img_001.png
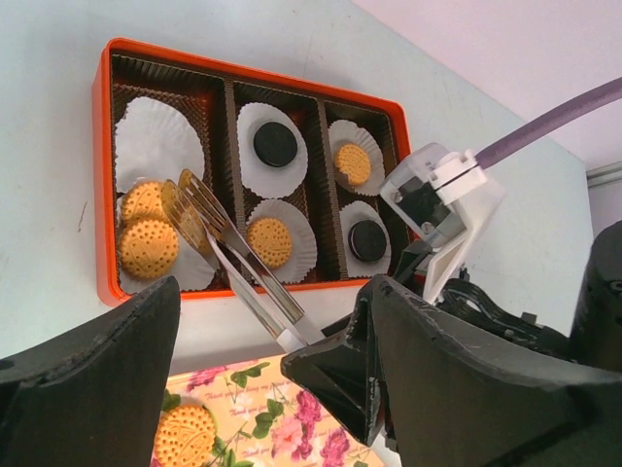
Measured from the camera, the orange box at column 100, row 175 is 0.32m away.
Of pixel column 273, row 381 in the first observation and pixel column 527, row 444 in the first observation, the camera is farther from pixel column 273, row 381 in the first observation.
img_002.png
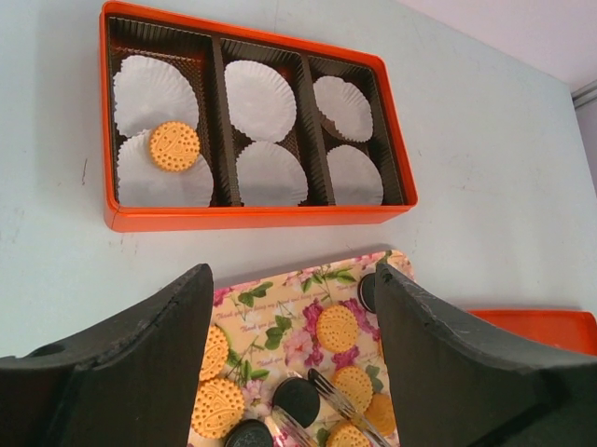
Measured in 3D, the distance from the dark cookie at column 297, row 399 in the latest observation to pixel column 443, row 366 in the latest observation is 0.32m.
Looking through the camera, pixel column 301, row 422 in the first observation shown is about 0.39m away.
